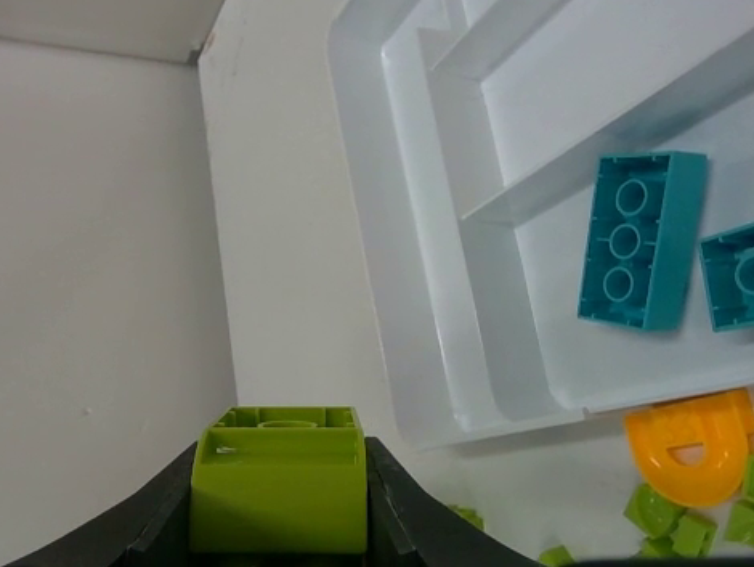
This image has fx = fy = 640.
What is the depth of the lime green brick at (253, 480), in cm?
11.7
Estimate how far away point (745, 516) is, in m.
0.220
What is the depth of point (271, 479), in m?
0.115
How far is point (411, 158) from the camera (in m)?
0.393
